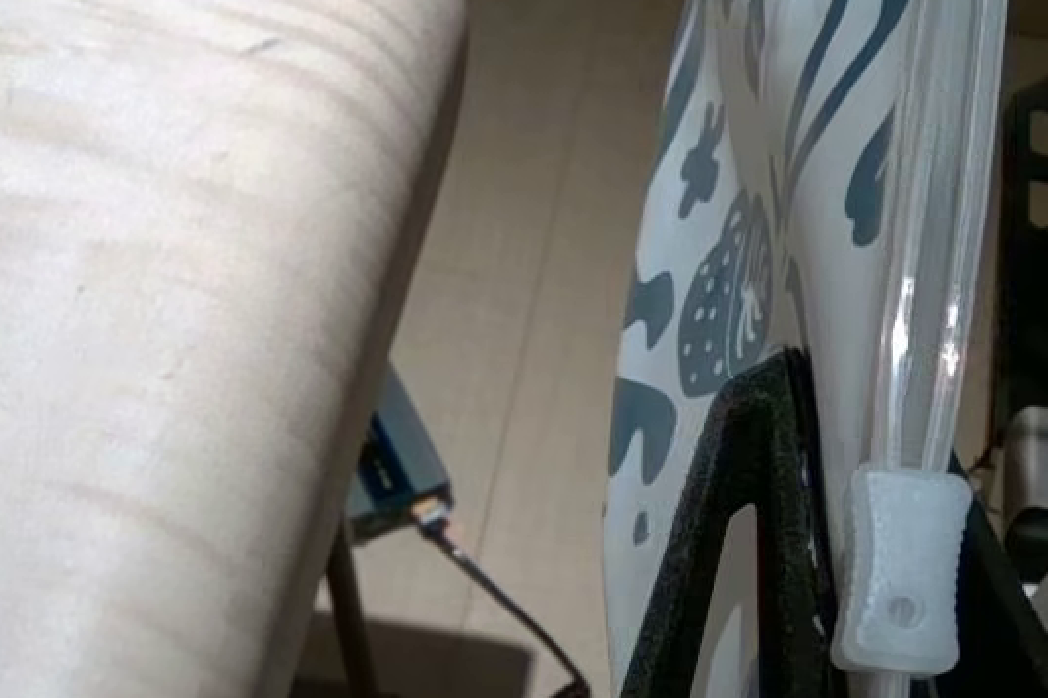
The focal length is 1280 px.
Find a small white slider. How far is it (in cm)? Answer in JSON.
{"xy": [901, 602], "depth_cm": 9.1}
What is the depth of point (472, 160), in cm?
134.1
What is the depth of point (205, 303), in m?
0.31
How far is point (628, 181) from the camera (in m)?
1.37
